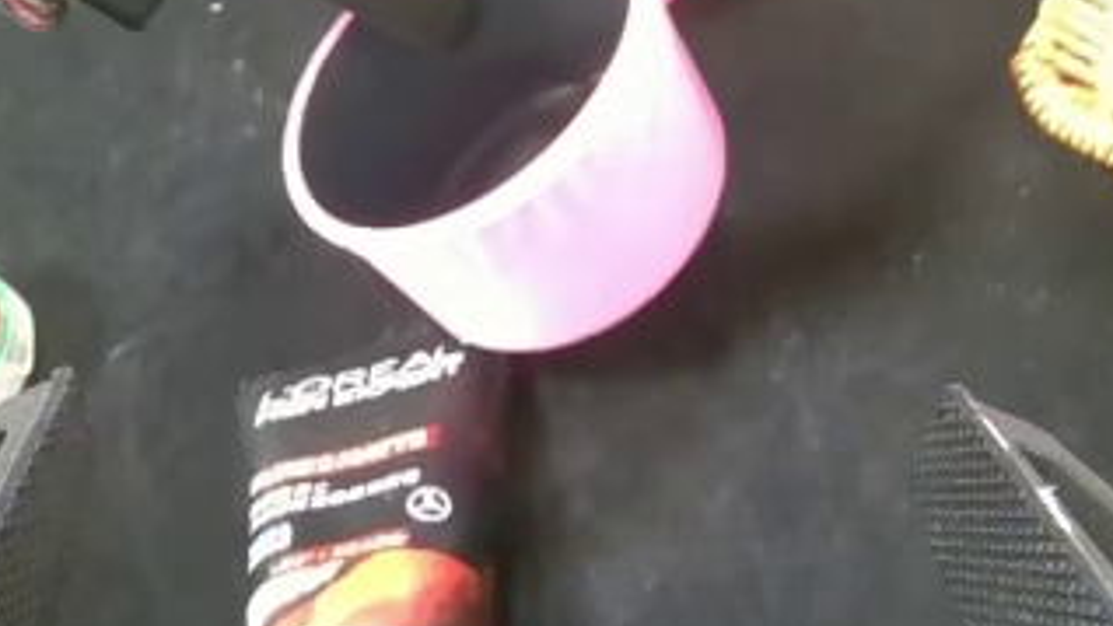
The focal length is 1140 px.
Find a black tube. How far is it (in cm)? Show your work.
Position in the image: (376, 449)
Opposite edges: (250, 601), (491, 601)
Span in the image = 491 - 250 = 241 px
Actual span: about 5.0 cm
Distance from the camera = focal length * actual span / span in the image = 1140 * 5.0 / 241 = 23.7 cm
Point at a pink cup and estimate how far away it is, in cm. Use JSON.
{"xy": [540, 218], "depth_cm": 22.1}
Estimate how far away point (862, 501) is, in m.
0.24
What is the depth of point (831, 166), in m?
0.28
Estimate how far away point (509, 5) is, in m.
0.26
